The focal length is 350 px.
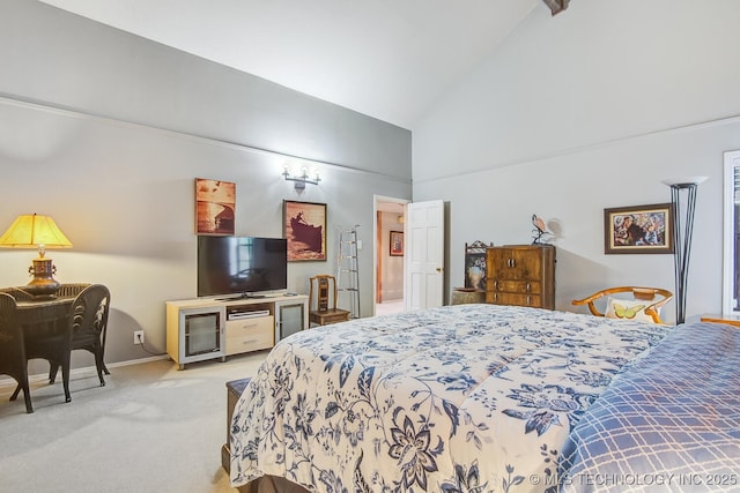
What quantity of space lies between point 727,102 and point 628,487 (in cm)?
445

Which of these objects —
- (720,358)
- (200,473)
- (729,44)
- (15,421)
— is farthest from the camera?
(729,44)

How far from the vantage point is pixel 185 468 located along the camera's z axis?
1.86 meters

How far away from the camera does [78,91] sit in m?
3.26

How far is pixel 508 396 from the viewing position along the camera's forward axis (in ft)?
2.89

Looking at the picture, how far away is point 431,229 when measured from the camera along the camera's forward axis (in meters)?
5.67

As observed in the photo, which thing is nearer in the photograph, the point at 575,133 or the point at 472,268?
the point at 575,133

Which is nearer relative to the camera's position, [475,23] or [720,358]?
[720,358]

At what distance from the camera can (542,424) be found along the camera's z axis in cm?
75

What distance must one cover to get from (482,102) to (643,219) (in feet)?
8.64

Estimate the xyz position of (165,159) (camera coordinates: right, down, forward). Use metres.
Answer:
(-2.17, -0.92, 3.73)

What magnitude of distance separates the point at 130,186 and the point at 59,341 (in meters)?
1.59

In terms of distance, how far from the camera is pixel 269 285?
13.8 ft

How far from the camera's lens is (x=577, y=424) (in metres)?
0.74

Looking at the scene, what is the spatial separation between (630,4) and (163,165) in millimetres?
5323

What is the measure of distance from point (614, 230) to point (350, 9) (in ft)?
12.6

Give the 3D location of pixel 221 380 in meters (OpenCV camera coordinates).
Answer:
(-1.34, 1.21, 3.15)

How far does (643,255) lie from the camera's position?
3816 mm

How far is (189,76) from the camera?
152 inches

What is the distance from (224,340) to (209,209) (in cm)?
148

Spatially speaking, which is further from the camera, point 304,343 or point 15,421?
point 15,421

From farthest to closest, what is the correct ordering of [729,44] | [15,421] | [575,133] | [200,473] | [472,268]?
1. [472,268]
2. [575,133]
3. [729,44]
4. [15,421]
5. [200,473]

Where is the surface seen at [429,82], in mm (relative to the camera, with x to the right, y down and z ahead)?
(901, -2485, 5301)
